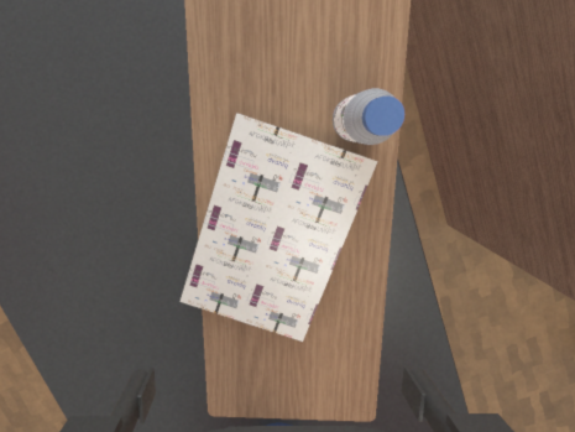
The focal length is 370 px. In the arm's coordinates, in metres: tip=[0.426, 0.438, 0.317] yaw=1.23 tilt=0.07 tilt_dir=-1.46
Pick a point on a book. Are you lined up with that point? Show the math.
Book: pixel (275, 227)
Spot straight below the gripper: (279, 224)
Gap right in the image ≈ -0.004 m
Gap up in the image ≈ -0.003 m
Image right, in the arm's axes = (cos(yaw), sin(yaw)) = (cos(1.23), sin(1.23)) = (0.334, 0.942)
Image up, in the arm's axes = (-sin(yaw), cos(yaw)) = (-0.942, 0.334)
Move = gap right × image right + gap up × image up = -0.004 × (0.334, 0.942) + (-0.003) × (-0.942, 0.334) = (0.001, -0.005) m
Target = tip + move = (0.426, 0.438) + (0.001, -0.005) = (0.427, 0.433) m
Distance to move = √(0.001² + (-0.005)²) = 0.005 m
Lined up (within 0.02 m)? 0.005 < 0.02, so yes
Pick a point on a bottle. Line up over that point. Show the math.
Bottle: pixel (374, 116)
Spot straight below the gripper: (279, 224)
Gap right in the image ≈ 0.072 m
Gap up in the image ≈ 0.113 m
Image right, in the arm's axes = (cos(yaw), sin(yaw)) = (cos(1.23), sin(1.23)) = (0.334, 0.942)
Image up, in the arm's axes = (-sin(yaw), cos(yaw)) = (-0.942, 0.334)
Move = gap right × image right + gap up × image up = 0.072 × (0.334, 0.942) + 0.113 × (-0.942, 0.334) = (-0.082, 0.106) m
Target = tip + move = (0.426, 0.438) + (-0.082, 0.106) = (0.344, 0.544) m
Distance to move = √((-0.082)² + 0.106²) = 0.134 m
Lined up to begin with (within 0.02 m)? 0.134 ≥ 0.02, so no
